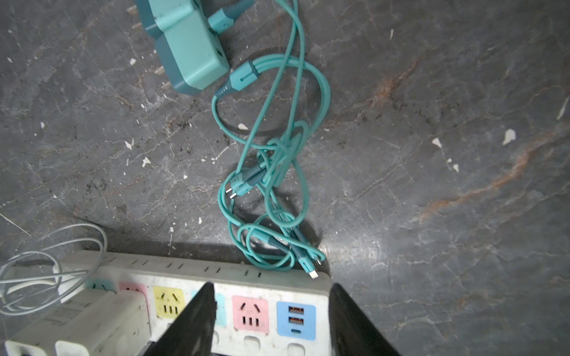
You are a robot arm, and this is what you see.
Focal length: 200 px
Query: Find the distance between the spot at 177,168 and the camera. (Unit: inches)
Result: Close to 8.0 in.
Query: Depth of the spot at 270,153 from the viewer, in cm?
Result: I'd estimate 18.0 cm.
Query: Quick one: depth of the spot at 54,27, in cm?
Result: The spot at 54,27 sits about 19.9 cm away.
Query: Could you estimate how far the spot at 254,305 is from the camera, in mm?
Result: 183 mm or so.
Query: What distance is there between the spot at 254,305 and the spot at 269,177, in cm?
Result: ~11.2 cm
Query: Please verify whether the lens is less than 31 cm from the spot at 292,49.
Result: yes
